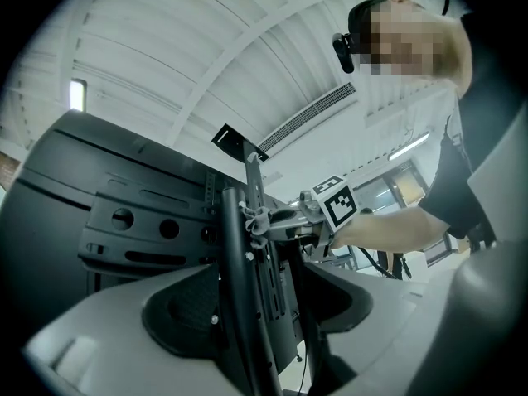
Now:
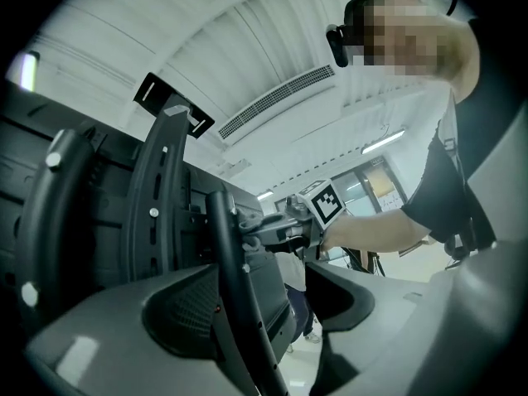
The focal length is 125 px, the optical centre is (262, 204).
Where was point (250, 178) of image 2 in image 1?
[282, 188]
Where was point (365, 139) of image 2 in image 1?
[392, 145]
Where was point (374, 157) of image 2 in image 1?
[402, 163]
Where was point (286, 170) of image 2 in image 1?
[316, 179]
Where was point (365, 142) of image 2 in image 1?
[392, 148]
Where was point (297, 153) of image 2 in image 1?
[325, 163]
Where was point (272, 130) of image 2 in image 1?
[302, 146]
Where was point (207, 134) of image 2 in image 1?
hidden
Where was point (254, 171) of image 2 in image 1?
[285, 181]
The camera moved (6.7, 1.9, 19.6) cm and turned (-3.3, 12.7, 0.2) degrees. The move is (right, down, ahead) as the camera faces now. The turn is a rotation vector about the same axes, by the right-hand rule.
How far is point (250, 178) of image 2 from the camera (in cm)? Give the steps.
In image 1: (282, 188)
Lens distortion: small
Without the rotation = (282, 188) rotated by (3.3, -12.7, -0.2) degrees = (254, 181)
Shift in x = 254 − 250 = 4 px, too small to triangulate
Depth ≈ 289.6 cm
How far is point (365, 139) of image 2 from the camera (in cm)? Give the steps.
In image 1: (392, 145)
Lens distortion: too large to triangulate
Depth ≈ 232.6 cm
